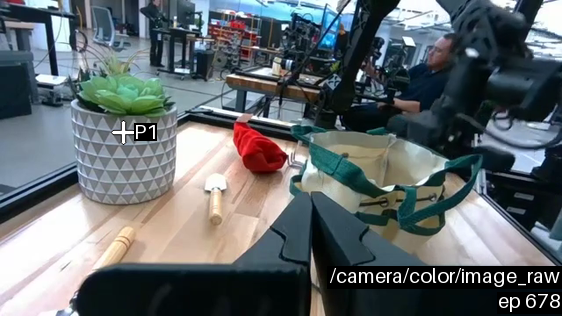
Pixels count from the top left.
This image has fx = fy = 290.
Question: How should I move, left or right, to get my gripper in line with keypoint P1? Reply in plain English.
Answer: Left, no doubt.

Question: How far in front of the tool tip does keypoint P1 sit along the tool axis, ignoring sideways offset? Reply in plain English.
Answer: 0.248 meters more.

